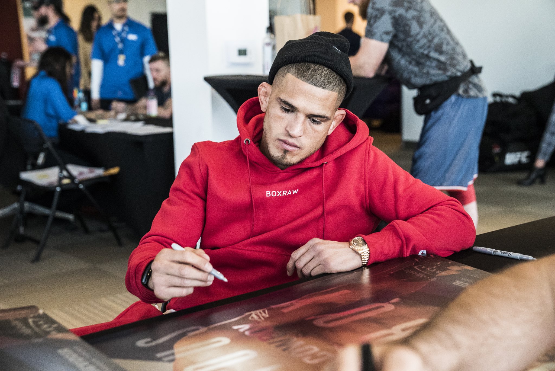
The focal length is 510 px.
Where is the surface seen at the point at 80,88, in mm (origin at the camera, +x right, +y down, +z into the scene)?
(-2723, -1338, 7082)

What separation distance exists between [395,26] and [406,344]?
6.22 ft

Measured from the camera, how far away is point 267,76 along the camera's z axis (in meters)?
2.31

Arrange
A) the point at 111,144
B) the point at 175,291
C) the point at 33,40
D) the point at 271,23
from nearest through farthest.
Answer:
the point at 175,291, the point at 271,23, the point at 111,144, the point at 33,40

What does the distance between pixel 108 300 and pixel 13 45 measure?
7714 mm

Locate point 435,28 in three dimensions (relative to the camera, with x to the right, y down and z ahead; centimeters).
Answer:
(67, -66, 218)

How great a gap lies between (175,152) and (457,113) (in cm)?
149

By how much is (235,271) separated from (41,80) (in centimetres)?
328

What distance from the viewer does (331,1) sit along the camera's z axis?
7938 mm

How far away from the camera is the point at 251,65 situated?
2.56m

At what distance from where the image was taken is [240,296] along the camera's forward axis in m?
0.83

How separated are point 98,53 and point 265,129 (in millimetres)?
4269

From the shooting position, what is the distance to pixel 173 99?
2.69 meters

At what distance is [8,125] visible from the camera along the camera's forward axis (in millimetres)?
3320

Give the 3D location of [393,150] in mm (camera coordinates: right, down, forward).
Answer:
(1538, -471, 6824)

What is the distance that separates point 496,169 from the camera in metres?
5.54

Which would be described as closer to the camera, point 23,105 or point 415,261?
point 415,261

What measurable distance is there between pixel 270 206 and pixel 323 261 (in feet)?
0.96

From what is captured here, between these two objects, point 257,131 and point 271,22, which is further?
point 271,22

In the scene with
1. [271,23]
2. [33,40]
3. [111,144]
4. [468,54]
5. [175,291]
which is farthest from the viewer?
[33,40]

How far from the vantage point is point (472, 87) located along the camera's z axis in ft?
7.55

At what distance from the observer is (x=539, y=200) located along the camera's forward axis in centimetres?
436

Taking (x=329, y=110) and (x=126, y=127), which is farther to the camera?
(x=126, y=127)
